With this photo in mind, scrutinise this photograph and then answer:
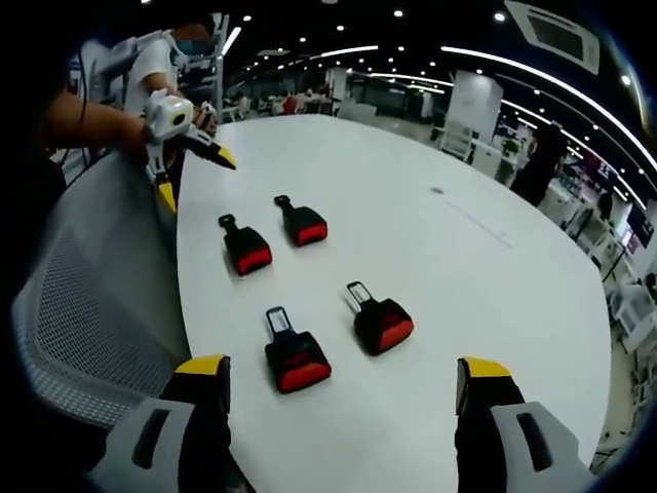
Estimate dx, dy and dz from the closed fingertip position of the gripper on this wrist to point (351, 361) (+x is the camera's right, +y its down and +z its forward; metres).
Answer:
(0.013, 0.048, 0.077)

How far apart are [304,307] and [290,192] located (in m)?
0.290

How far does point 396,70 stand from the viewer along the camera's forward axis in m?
4.287

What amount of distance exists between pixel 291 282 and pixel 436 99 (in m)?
6.101

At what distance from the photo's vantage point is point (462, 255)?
347 mm

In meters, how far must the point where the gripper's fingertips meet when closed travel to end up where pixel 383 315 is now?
0.094

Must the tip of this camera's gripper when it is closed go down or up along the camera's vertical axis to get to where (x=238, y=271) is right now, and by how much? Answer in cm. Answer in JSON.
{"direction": "up", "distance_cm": 3.8}

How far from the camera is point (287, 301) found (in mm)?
251

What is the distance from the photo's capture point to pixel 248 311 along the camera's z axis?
233mm

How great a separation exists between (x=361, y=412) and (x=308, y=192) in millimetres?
415

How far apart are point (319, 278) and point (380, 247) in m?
0.117

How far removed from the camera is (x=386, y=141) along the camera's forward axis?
0.983m

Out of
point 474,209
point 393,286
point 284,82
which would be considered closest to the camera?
point 393,286

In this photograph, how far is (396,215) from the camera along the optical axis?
42.0cm

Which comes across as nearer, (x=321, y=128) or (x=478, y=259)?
(x=478, y=259)

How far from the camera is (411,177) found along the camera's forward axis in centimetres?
60.4

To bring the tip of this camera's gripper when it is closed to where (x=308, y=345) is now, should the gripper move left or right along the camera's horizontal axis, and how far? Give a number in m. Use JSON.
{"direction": "left", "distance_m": 0.028}

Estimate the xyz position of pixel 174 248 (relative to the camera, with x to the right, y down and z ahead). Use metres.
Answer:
(-0.291, -0.009, 0.317)

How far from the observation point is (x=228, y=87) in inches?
150.84

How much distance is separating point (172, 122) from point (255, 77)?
592.3 cm

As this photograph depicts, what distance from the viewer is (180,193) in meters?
0.435

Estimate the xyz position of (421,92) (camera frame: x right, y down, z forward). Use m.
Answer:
(2.269, -4.196, 4.228)

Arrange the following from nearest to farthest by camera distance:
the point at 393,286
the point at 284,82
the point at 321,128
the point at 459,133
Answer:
the point at 393,286
the point at 321,128
the point at 459,133
the point at 284,82

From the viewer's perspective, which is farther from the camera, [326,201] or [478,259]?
[326,201]

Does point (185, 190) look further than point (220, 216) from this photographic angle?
Yes

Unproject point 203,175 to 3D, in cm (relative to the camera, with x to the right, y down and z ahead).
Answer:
(-38.0, -22.6, 52.0)

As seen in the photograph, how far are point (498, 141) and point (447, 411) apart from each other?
17.825ft
